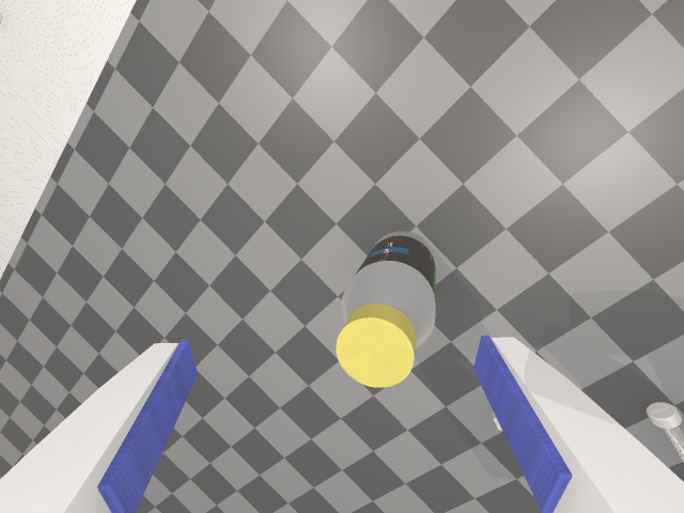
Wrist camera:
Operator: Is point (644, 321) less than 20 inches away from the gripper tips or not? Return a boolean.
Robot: true
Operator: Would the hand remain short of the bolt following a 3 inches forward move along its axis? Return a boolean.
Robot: false
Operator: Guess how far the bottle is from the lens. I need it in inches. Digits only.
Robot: 5.3
